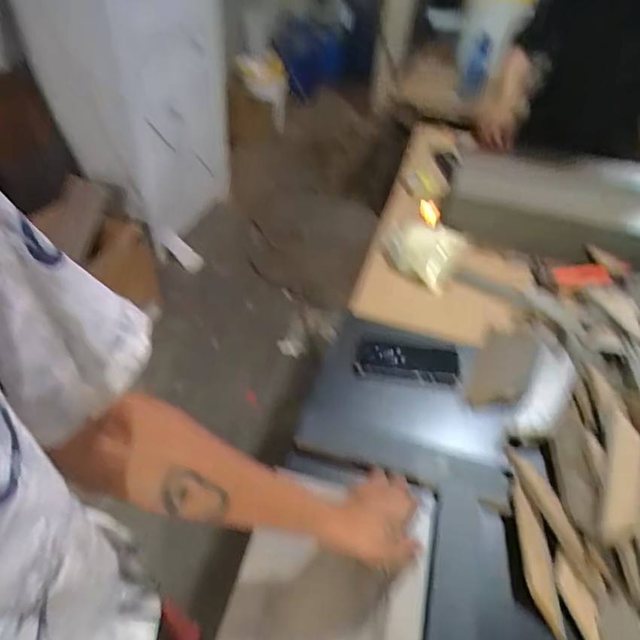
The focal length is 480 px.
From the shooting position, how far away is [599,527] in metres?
0.56

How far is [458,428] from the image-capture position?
0.69 metres

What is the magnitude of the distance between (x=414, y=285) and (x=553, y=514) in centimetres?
47.4

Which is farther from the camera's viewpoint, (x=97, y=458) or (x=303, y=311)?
(x=303, y=311)

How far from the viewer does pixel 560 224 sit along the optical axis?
1034 millimetres

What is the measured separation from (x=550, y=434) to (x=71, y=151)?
1.97 m

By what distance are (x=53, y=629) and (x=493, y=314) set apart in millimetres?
786

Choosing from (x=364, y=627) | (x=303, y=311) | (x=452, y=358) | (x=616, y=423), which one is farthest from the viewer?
(x=303, y=311)

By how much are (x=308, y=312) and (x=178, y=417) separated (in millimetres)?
1505

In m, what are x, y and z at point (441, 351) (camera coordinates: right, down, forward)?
(0.191, 0.049, 0.761)

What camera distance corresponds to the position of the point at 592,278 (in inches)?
34.49

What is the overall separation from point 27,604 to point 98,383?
137mm

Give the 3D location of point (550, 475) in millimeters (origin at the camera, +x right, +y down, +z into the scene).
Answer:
(311, 209, 652)

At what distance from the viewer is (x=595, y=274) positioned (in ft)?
2.87

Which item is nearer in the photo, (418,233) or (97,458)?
(97,458)

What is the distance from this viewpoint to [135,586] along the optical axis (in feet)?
1.37

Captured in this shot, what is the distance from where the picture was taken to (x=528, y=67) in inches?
56.20

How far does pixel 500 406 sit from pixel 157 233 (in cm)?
176.6

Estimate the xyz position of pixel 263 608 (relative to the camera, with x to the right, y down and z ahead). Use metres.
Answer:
(-0.058, 0.298, 0.501)

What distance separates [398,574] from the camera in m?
0.51

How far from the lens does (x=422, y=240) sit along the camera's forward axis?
968mm

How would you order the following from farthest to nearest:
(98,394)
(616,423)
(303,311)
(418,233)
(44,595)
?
(303,311), (418,233), (616,423), (98,394), (44,595)

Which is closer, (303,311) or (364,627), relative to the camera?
(364,627)
